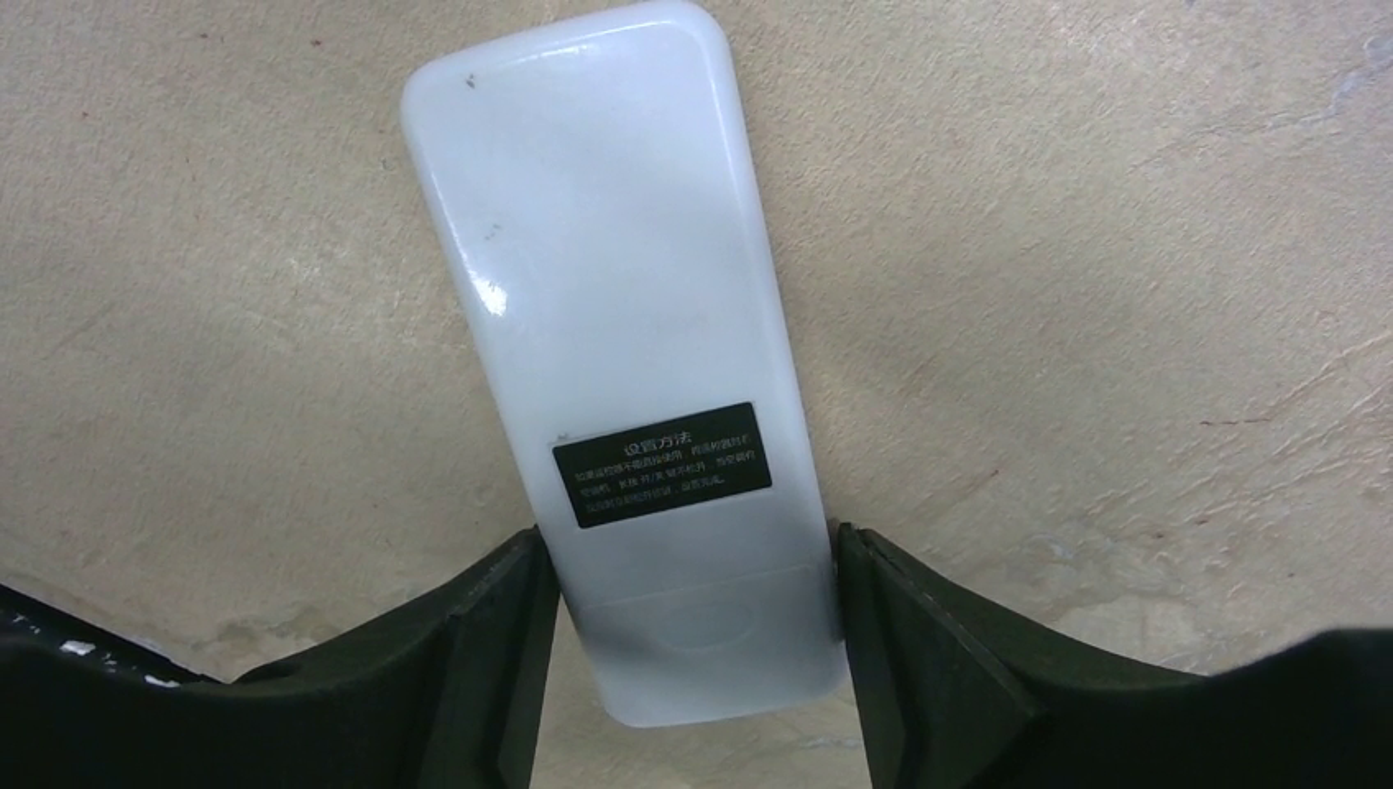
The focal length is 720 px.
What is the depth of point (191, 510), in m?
0.15
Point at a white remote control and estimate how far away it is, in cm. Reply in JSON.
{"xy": [572, 124], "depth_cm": 11.0}
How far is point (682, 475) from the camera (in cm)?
12.8
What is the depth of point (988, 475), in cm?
14.8
